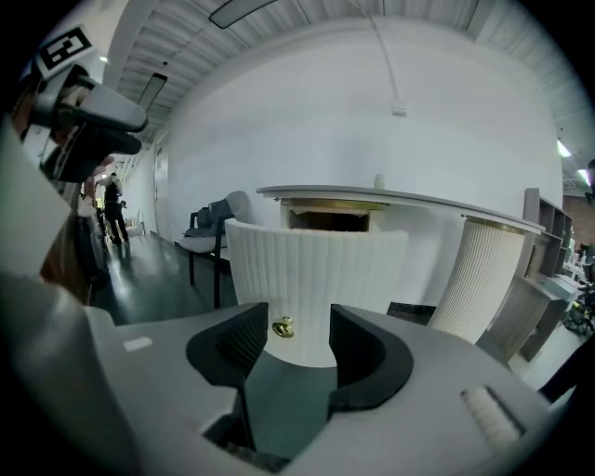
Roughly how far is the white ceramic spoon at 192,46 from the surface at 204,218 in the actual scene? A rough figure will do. Not in the image.
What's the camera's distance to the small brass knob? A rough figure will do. 139 mm.
